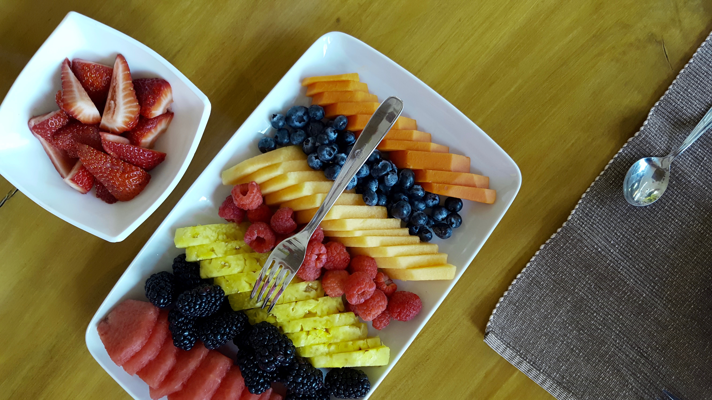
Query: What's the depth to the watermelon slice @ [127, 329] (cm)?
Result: 37.1 centimetres
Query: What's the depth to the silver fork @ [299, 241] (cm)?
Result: 37.2 centimetres
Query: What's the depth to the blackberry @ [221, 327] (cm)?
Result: 36.6 centimetres
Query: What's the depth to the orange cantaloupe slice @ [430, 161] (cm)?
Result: 39.4 centimetres
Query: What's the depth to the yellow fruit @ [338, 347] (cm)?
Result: 38.8 centimetres
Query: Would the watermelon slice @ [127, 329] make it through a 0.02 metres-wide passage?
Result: No
